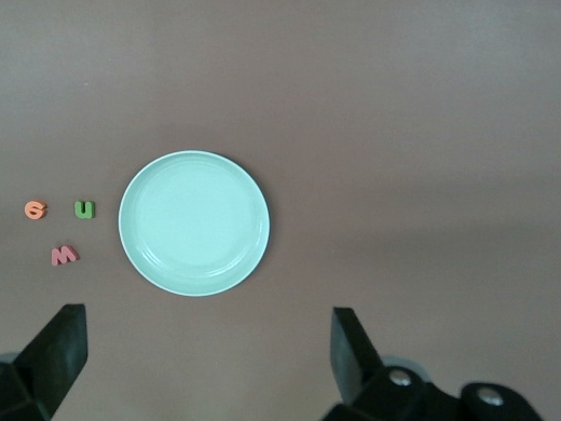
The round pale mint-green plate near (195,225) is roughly 0.198 meters across.
